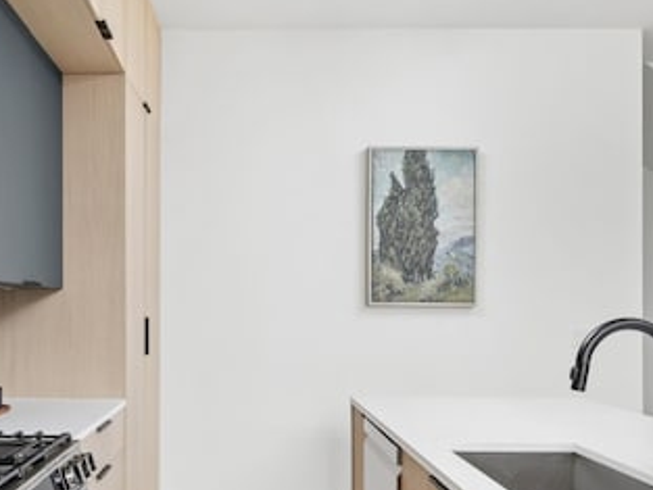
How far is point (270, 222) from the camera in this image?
3785mm

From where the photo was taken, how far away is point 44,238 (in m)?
2.47

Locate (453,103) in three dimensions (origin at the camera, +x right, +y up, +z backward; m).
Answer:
(0.71, 0.80, -3.96)

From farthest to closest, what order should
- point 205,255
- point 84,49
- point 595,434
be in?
point 205,255 > point 84,49 > point 595,434

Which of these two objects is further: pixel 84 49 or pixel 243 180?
pixel 243 180

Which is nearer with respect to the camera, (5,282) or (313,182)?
(5,282)

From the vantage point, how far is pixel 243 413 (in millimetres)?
3676

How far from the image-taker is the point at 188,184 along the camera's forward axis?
3.76 metres

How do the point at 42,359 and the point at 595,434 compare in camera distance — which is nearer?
the point at 595,434

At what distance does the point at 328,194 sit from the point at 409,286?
0.70 metres

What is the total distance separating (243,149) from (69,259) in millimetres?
1383

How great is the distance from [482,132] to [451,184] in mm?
365

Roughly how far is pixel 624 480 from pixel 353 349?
2.23 meters

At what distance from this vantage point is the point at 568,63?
13.3 feet

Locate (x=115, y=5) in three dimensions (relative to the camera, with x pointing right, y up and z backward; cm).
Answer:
(-83, 93, -260)

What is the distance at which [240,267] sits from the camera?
3.75 meters

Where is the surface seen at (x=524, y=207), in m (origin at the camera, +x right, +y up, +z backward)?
(1.13, 0.20, -3.97)

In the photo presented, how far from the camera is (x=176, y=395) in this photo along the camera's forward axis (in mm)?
3649

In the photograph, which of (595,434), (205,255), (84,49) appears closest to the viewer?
(595,434)

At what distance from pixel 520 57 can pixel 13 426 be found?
3.34 metres

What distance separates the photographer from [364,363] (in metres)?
3.77

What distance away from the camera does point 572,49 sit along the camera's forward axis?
4.07m

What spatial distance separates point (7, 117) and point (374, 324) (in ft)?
7.57
